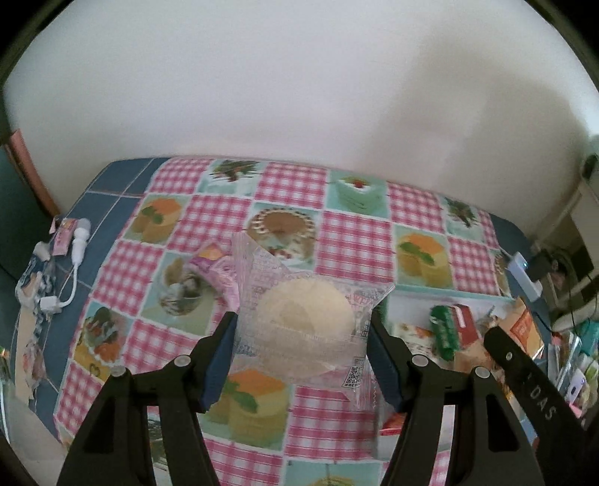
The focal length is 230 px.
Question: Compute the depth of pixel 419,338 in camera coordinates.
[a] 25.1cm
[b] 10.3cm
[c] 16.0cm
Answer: a

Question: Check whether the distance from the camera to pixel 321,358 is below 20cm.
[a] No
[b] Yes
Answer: b

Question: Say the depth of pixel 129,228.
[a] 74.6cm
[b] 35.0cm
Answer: b

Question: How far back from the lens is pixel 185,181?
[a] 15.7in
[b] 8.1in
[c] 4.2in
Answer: a

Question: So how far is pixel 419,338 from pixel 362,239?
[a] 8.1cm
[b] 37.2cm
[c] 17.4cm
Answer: c

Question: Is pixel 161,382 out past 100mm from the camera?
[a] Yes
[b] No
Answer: b

